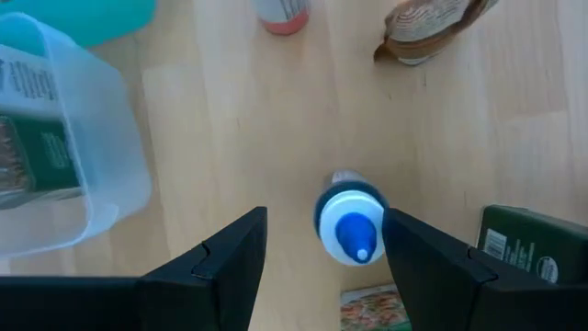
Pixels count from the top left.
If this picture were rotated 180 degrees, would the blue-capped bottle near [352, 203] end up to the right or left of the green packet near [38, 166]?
Left.

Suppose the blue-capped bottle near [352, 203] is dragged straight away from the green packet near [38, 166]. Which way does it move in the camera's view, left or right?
Right.

